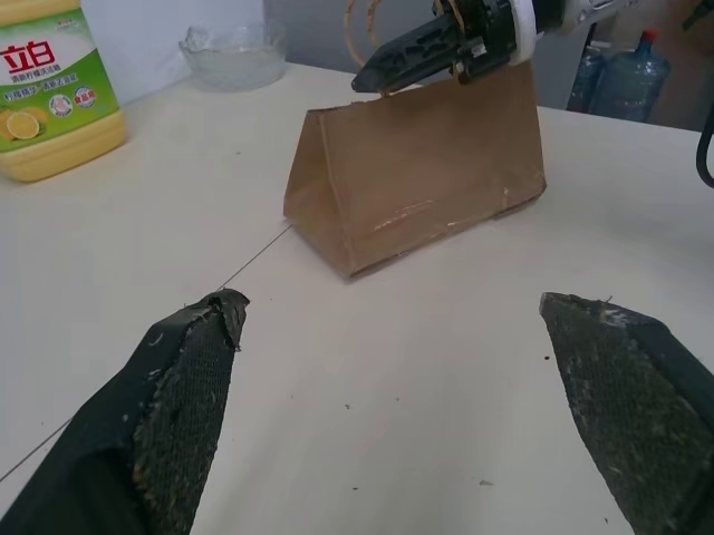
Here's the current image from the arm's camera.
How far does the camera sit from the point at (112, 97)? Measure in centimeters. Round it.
About 50 centimeters from the camera.

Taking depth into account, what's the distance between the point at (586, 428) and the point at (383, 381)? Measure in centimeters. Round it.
Around 19 centimeters, point to point.

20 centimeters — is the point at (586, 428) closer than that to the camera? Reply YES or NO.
YES

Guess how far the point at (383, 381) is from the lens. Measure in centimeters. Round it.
27 centimeters.

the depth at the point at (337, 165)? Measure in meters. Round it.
Its depth is about 0.29 meters.

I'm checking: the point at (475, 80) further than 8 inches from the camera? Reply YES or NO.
YES

